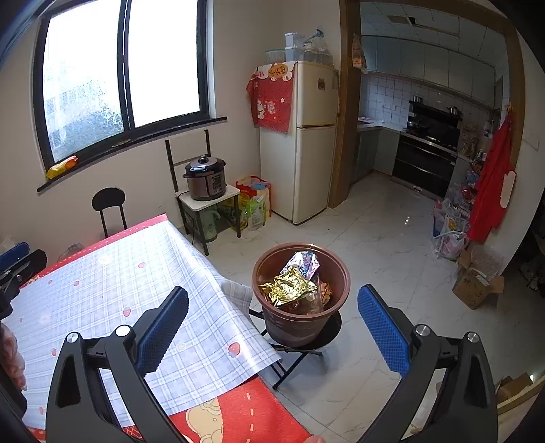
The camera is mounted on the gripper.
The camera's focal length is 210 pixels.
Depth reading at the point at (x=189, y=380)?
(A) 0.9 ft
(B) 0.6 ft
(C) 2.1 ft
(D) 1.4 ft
(A)
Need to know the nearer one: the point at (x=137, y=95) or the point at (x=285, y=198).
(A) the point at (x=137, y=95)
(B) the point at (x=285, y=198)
(A)
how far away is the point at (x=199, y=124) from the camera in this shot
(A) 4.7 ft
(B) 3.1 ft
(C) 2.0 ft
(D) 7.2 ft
(A)
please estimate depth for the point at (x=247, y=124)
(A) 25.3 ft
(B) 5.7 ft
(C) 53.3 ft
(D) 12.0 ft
(B)
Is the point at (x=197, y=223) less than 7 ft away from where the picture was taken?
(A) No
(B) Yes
(B)
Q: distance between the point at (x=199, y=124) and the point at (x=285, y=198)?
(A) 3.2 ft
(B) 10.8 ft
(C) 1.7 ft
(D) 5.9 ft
(A)
